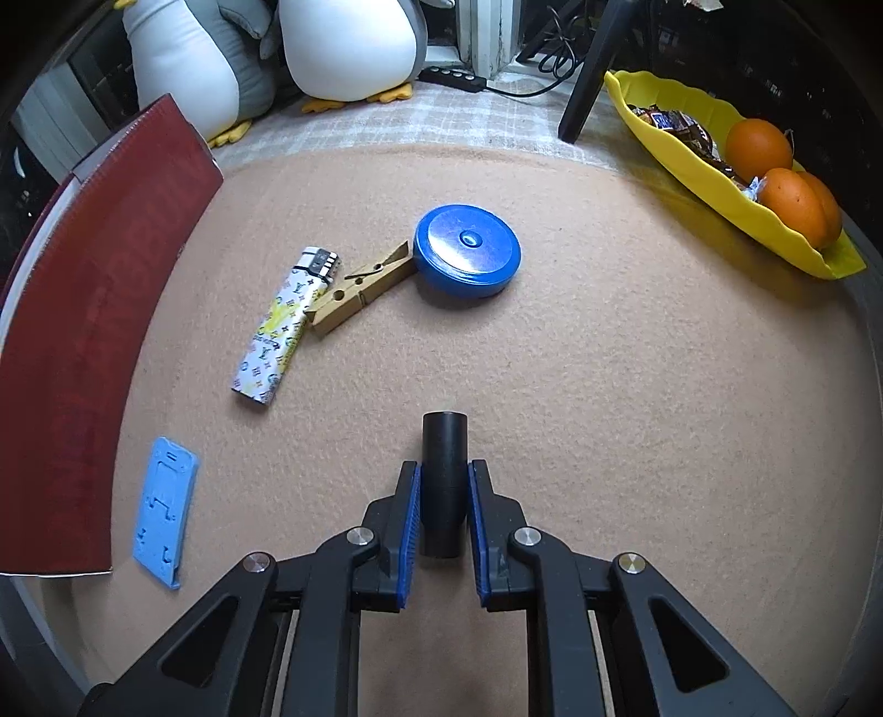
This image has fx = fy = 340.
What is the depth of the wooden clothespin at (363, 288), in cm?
15.1
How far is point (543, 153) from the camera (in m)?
0.186
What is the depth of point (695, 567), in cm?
10.9
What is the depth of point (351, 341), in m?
0.149
